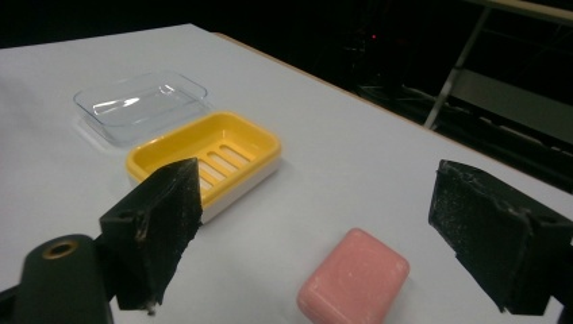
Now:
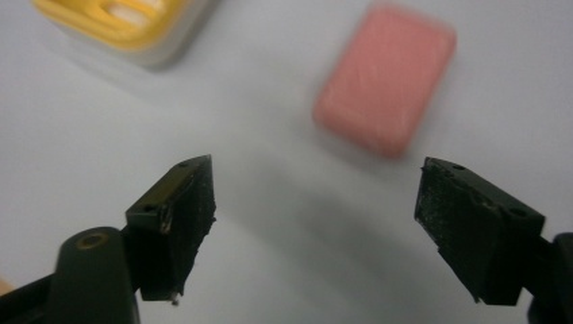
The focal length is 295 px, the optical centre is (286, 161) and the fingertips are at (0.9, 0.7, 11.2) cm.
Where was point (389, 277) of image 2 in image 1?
out of view
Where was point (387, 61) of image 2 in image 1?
[359, 269]
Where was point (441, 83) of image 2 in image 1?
[400, 299]
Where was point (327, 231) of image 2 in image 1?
out of view
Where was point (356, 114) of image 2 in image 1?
[332, 306]
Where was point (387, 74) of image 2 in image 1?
[358, 279]
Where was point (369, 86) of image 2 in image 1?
[345, 285]
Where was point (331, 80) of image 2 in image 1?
[317, 273]
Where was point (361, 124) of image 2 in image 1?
[335, 316]
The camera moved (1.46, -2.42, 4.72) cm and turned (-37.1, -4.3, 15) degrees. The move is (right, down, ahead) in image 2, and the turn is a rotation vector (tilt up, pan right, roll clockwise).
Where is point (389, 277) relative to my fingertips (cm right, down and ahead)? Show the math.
Match in image 1: out of view, so can't triangulate
Depth by eye ~ 15.4 cm
Right of the camera = (x - centre x) * depth / focal length = (389 - 286) * 15.4 / 295 = 5.4 cm
Down from the camera = (y - centre y) * depth / focal length = (277 - 161) * 15.4 / 295 = 6.1 cm
Offset = (right, down, depth) - fingertips = (5.4, 6.1, 15.4) - (0.9, 0.7, 11.2) = (4.5, 5.4, 4.2) cm
Is that point where the fingertips would close? no
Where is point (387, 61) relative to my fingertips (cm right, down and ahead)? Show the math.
Match in image 1: (359, 269)
Lens distortion: small, but there's too little parallax to triangulate reliably
Depth by eye ~ 15.0 cm
Right of the camera = (x - centre x) * depth / focal length = (387 - 286) * 15.0 / 295 = 5.1 cm
Down from the camera = (y - centre y) * depth / focal length = (61 - 161) * 15.0 / 295 = -5.1 cm
Offset = (right, down, depth) - fingertips = (5.1, -5.1, 15.0) - (0.9, 0.7, 11.2) = (4.2, -5.8, 3.8) cm
Is that point where the fingertips would close? no
